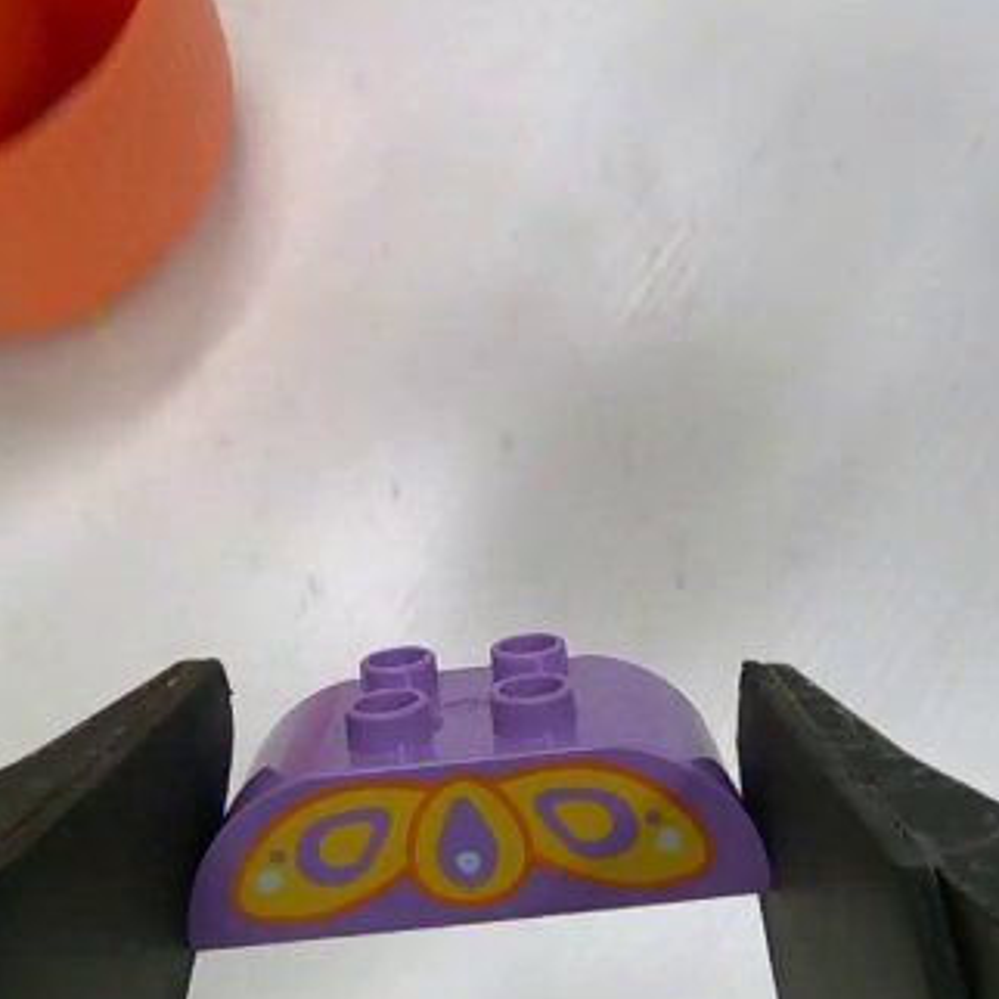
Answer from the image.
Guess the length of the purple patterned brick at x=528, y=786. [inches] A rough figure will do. 2 in or so.
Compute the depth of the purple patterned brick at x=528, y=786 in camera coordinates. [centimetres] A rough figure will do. 13 cm from the camera.
